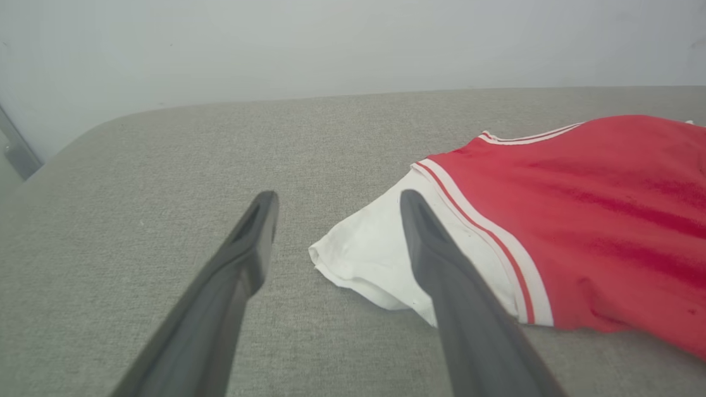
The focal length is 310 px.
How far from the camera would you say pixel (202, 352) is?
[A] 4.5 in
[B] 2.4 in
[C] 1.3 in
B

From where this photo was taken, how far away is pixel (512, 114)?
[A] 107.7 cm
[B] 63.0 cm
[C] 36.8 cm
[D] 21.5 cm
C

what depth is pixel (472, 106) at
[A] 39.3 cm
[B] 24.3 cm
A

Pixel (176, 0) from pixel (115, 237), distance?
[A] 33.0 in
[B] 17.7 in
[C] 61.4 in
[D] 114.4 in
B

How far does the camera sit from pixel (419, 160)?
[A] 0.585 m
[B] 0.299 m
B

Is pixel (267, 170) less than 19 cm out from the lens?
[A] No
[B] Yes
A

